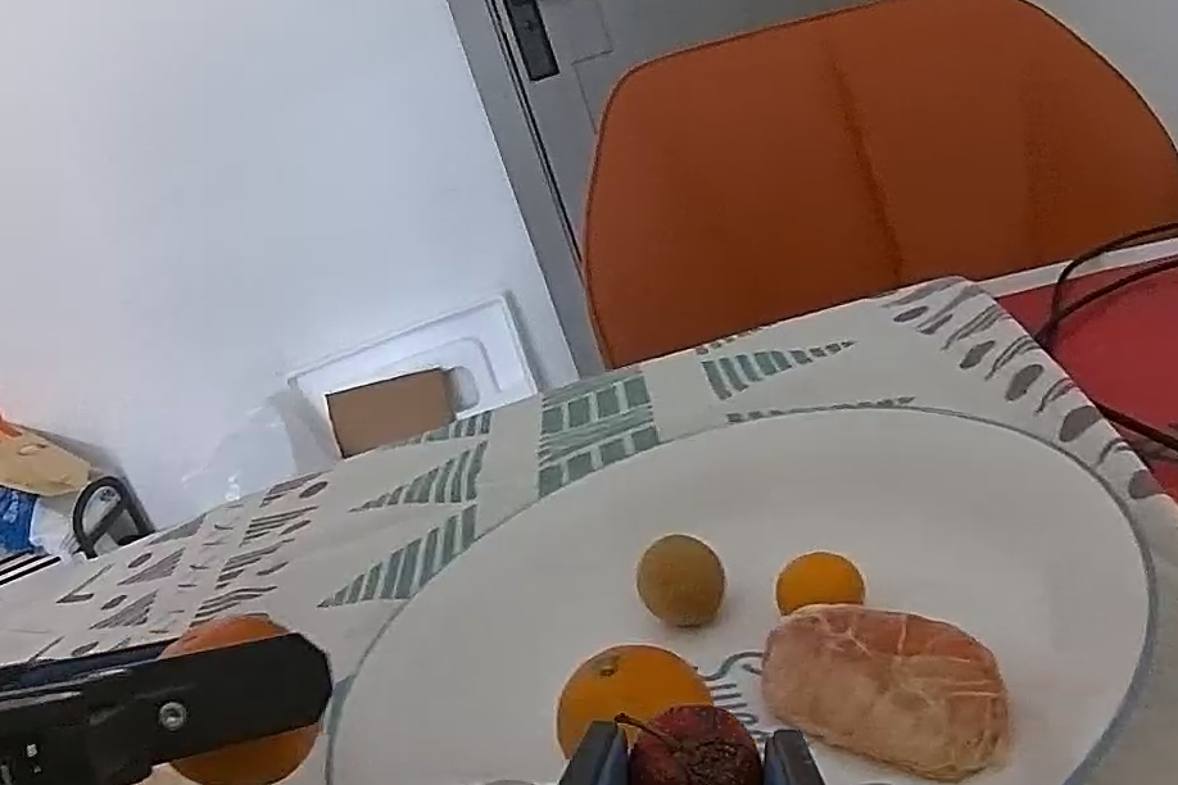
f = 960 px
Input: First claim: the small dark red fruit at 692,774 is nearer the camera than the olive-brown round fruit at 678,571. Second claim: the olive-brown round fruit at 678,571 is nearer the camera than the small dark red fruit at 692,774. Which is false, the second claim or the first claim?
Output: the second claim
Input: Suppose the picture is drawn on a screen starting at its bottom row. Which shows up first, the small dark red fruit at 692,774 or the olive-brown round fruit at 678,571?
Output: the small dark red fruit
